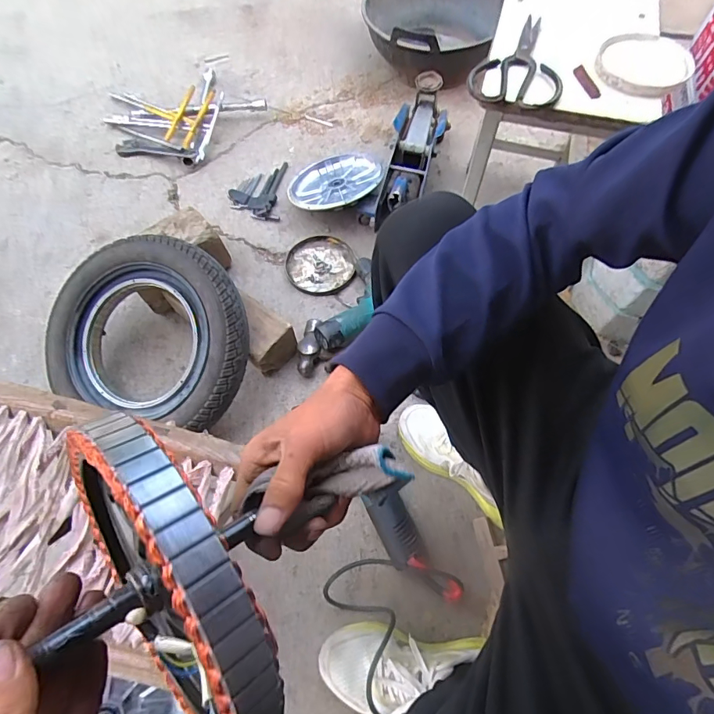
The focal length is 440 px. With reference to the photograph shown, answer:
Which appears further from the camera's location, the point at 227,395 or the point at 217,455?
the point at 227,395

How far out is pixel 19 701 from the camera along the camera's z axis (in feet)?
0.599

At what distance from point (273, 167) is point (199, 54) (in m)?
0.476

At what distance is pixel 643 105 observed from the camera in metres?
0.613

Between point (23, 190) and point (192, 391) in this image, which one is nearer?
point (192, 391)

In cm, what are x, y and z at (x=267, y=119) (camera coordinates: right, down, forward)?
(-22.4, -58.8, 112.0)

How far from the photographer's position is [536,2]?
0.719 metres

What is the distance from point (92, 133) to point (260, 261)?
57.9 cm

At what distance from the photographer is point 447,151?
108.8 cm

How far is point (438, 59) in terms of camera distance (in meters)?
1.057

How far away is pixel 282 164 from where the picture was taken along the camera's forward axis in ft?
3.439

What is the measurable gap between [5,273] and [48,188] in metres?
0.245

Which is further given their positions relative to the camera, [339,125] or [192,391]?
[339,125]

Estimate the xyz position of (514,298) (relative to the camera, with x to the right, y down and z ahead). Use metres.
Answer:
(0.129, -0.047, 0.368)

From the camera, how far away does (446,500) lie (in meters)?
0.717

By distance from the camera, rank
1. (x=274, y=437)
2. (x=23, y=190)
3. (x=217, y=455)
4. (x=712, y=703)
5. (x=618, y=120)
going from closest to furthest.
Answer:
(x=712, y=703)
(x=274, y=437)
(x=217, y=455)
(x=618, y=120)
(x=23, y=190)

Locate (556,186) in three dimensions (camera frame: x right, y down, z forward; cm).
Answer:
(15.0, -12.8, 34.2)

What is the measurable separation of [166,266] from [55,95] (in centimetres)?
83.7

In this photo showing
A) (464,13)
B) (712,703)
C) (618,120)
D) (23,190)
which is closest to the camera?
(712,703)

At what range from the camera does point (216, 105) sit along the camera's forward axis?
1084 mm

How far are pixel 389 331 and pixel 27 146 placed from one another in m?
1.197

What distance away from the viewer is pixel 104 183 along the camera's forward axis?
1.024 m

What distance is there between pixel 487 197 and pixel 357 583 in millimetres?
842
